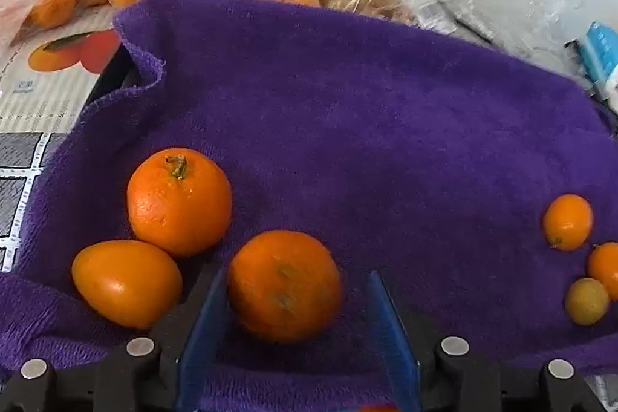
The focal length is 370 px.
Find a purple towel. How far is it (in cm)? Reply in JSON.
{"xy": [364, 124], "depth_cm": 20.6}
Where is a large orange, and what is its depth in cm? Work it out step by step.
Position in the image: (283, 285)
Edge pixels: (259, 233), (309, 337)
Size in the image = √((309 − 259)² + (337 − 233)²) = 115 px
Physical size ≈ 3.9 cm
Distance from the camera = focal length × physical size / size in the image = 370 × 3.9 / 115 = 12.5 cm
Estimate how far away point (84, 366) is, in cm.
6.8
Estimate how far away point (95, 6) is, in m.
0.254
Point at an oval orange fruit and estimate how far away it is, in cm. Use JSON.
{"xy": [127, 282], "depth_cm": 11.2}
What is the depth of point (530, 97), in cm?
24.0
